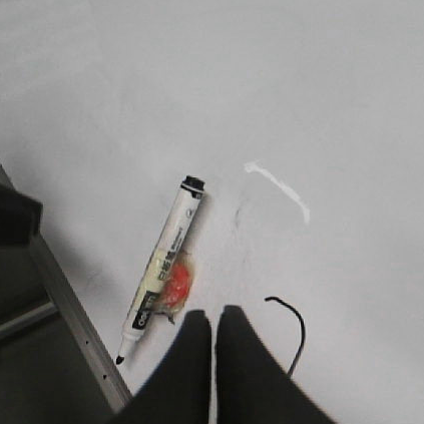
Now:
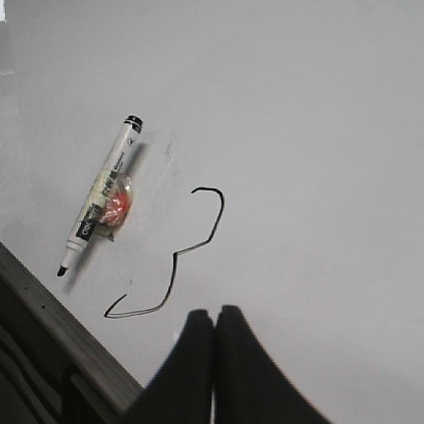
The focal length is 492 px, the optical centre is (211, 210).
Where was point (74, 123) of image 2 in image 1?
[128, 126]
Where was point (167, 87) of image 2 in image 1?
[239, 110]
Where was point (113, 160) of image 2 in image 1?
[170, 238]
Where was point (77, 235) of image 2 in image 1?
[133, 325]
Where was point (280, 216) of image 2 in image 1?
[372, 390]
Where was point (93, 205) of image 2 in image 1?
[149, 293]
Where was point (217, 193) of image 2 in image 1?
[296, 317]
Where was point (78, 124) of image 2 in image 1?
[132, 130]
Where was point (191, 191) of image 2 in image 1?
[265, 299]
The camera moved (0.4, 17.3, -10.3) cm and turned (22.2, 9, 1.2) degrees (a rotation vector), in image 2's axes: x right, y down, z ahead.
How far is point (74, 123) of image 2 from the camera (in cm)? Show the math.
Same point in image 1: (128, 126)
Lens distortion: small
Corrected for the turn = (128, 126) rotated by (-22.2, -9, -1.2) degrees = (44, 323)
Shift in y = 323 - 123 = 200 px
Pixels from centre = 323 - 210 = 113 px
Depth = (focal length · move down - pixels from centre · move ahead) / shift = (492 · 17.3 - 113 · (-10.3)) / 200 = (8511.6 - (-1163.9)) / 200 = 9675.5 / 200 = 48.4 cm
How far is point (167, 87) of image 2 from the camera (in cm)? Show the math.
Same point in image 1: (239, 110)
Lens distortion: small
Corrected for the turn = (239, 110) rotated by (-22.2, -9, -1.2) degrees = (160, 304)
Shift in y = 304 - 87 = 217 px
Pixels from centre = 304 - 210 = 94 px
Depth = (focal length · move down - pixels from centre · move ahead) / shift = (492 · 17.3 - 94 · (-10.3)) / 217 = (8511.6 - (-968.2)) / 217 = 9479.8 / 217 = 43.7 cm
